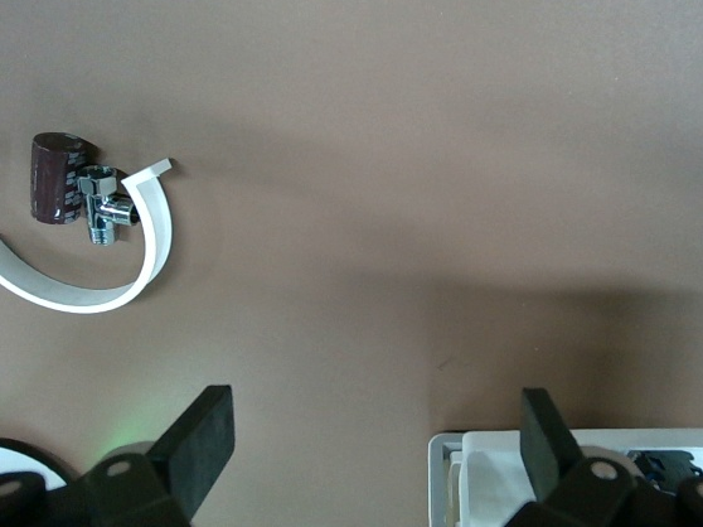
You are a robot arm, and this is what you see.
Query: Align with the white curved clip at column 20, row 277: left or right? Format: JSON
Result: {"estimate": "left"}
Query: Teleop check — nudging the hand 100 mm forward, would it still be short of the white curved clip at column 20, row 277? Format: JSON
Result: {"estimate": true}
